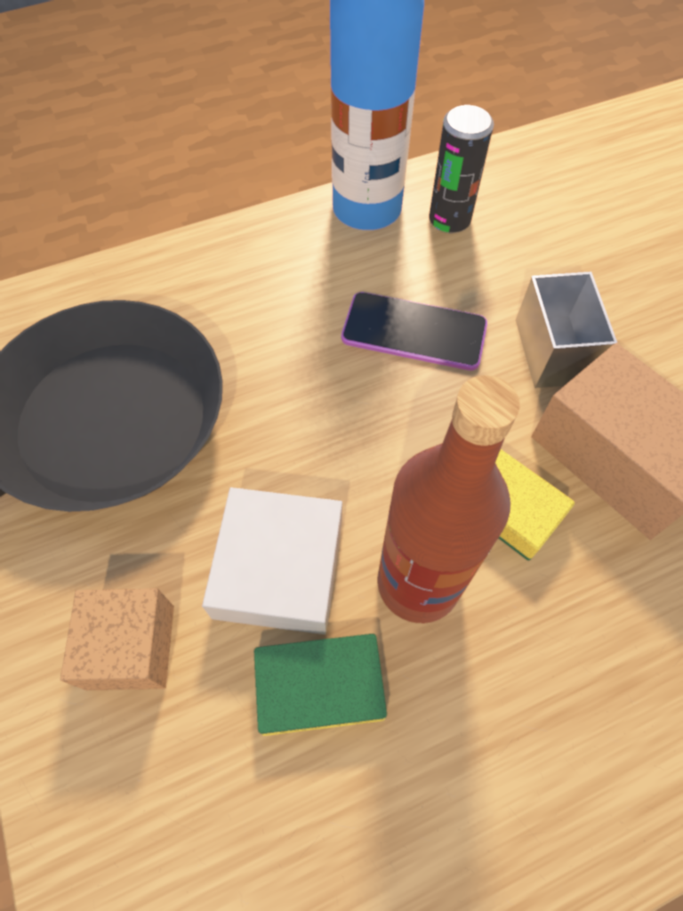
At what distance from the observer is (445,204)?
734 millimetres

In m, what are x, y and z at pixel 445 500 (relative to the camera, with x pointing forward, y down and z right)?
(0.366, 0.026, 0.060)

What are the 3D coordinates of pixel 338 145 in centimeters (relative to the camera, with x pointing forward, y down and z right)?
(69.4, -33.9, -0.3)

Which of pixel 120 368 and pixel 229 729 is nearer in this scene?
pixel 229 729

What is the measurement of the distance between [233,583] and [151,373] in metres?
0.267

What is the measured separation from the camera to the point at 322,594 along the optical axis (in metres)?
0.521

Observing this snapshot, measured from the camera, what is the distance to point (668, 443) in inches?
21.68

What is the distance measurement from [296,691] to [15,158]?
7.622 ft

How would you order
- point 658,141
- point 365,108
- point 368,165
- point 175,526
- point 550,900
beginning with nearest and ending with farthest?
point 550,900 → point 175,526 → point 365,108 → point 368,165 → point 658,141

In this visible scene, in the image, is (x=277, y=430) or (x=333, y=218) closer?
(x=277, y=430)

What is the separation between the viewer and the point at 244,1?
8.621 feet

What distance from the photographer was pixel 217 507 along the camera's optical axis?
23.85 inches

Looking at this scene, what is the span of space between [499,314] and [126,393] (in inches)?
16.37

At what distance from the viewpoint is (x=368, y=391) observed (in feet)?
2.190

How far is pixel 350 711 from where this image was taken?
50.0 cm

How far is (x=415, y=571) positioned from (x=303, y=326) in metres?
0.361

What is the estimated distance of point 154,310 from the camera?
2.175 feet
